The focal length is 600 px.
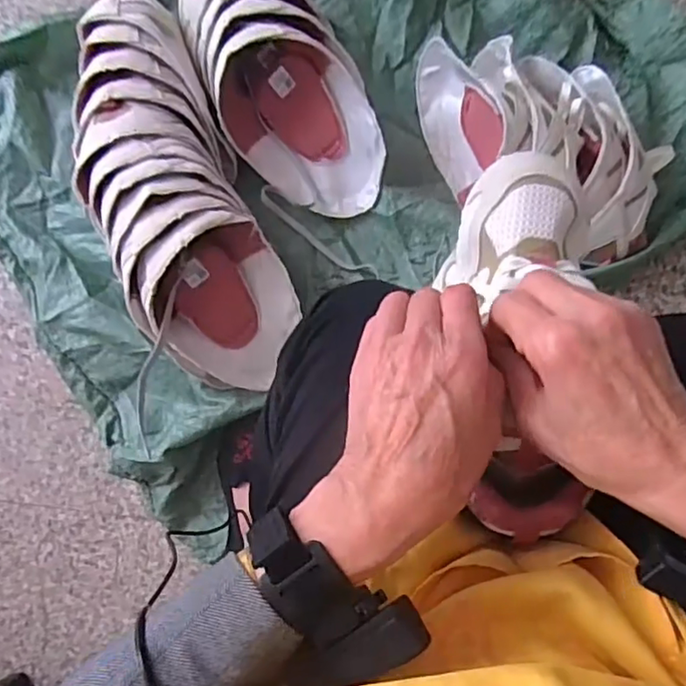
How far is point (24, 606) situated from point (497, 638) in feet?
2.072

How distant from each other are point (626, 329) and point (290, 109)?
0.555 m

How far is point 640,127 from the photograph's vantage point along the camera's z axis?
0.735 meters

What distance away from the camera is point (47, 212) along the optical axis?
2.449 ft

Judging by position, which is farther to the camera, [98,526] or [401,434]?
[98,526]

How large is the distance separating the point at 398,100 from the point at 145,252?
35.8 centimetres

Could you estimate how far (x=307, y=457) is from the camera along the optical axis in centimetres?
35.7

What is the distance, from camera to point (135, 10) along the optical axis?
680 millimetres

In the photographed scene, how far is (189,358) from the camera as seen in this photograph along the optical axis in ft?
2.236

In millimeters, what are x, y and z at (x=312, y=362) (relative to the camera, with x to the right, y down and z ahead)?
(-18, 14, 373)

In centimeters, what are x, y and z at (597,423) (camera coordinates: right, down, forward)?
(11.9, 3.8, 27.6)

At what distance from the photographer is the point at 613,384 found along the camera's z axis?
0.272 m

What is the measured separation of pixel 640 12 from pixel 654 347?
0.606 m

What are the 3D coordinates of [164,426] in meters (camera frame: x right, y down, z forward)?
(-0.204, 0.100, 0.694)

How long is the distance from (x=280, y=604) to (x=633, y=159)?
58.7 centimetres

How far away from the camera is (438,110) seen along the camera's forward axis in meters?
0.762

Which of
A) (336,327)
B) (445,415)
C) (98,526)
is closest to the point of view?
(445,415)

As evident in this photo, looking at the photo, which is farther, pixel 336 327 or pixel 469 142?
pixel 469 142

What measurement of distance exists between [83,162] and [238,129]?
0.545 feet

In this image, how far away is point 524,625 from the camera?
299 mm

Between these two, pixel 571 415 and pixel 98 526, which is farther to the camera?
pixel 98 526

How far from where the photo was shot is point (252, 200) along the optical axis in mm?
733

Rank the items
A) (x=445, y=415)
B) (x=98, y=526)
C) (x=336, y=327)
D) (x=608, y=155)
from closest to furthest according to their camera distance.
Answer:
(x=445, y=415)
(x=336, y=327)
(x=608, y=155)
(x=98, y=526)
